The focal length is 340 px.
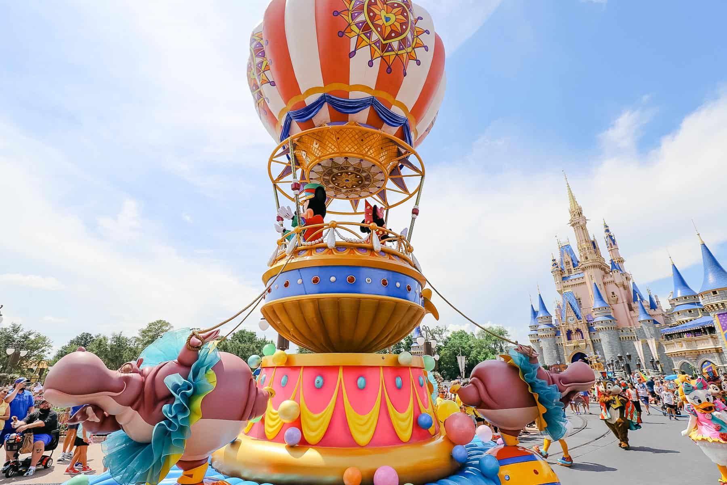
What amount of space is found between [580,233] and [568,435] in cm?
5644

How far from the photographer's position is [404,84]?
5.62 metres

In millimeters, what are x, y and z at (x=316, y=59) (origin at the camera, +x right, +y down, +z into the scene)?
(-735, -2862, 5289)

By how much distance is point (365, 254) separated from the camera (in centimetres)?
466

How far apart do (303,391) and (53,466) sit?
31.6ft

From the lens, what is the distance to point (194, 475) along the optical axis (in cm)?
287

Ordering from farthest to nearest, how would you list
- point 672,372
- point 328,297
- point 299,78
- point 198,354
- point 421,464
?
1. point 672,372
2. point 299,78
3. point 328,297
4. point 421,464
5. point 198,354

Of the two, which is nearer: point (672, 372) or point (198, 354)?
point (198, 354)

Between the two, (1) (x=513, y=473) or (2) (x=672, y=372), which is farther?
(2) (x=672, y=372)

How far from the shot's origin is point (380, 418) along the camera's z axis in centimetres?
390

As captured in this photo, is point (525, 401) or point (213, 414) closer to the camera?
point (213, 414)

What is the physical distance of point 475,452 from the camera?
14.3 feet

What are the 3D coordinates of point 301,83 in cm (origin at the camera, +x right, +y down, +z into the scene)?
(-99, -256, 543)

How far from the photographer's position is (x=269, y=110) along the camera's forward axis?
6.25 meters

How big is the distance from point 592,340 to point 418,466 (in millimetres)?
57453

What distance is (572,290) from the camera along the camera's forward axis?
56.3m

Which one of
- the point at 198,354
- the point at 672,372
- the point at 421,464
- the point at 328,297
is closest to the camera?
the point at 198,354

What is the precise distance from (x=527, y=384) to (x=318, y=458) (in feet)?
8.09

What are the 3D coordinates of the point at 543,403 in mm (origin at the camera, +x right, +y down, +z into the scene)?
(2042, 1826, 3842)

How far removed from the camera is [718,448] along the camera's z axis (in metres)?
5.99

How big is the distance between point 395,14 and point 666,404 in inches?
826

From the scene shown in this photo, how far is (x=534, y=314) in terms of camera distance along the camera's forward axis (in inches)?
2190

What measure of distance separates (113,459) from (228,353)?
3.28ft
